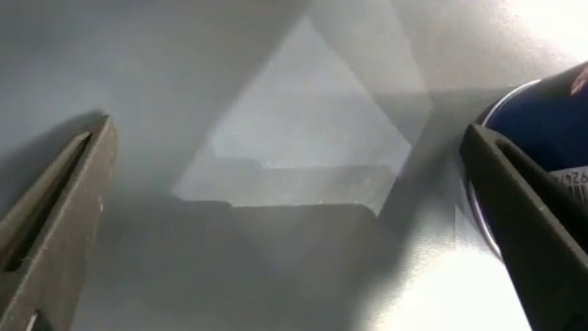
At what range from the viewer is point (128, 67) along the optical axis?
127 millimetres

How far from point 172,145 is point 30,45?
0.168 ft

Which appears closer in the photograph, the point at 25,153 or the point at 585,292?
the point at 585,292

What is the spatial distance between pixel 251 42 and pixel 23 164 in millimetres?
75

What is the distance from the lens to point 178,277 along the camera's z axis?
0.399 ft

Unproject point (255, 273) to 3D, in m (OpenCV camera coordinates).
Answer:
(-0.011, 0.031, 0.126)

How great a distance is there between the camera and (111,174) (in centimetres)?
12.2

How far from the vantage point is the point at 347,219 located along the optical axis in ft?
0.435

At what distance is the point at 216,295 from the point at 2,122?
7.8 cm

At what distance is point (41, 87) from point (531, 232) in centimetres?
13.1

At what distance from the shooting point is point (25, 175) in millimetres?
119

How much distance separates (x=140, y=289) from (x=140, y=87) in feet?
0.189

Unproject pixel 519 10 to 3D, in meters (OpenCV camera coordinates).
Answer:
(0.074, -0.051, 0.151)

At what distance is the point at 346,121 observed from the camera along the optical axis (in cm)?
13.6

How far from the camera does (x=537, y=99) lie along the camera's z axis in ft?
0.397

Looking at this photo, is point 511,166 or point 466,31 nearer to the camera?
point 511,166

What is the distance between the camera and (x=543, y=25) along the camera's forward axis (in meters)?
0.151

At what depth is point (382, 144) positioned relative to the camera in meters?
0.137

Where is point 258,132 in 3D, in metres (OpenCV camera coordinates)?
(-0.011, -0.010, 0.131)

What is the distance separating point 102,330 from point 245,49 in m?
0.090
